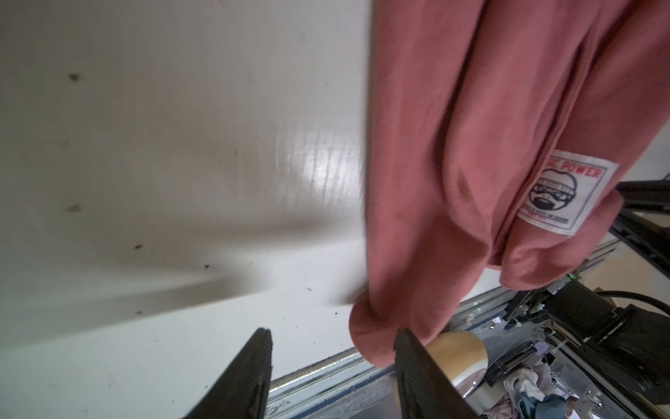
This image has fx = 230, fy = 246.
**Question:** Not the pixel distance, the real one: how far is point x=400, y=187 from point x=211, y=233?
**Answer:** Approx. 81 mm

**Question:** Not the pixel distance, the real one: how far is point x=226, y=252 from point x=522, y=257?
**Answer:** Approx. 198 mm

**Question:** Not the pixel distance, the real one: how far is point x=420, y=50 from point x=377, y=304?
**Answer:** Approx. 128 mm

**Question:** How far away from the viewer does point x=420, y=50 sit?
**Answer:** Approx. 78 mm

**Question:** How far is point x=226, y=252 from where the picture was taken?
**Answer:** Approx. 94 mm

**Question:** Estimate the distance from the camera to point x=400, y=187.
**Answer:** Approx. 108 mm

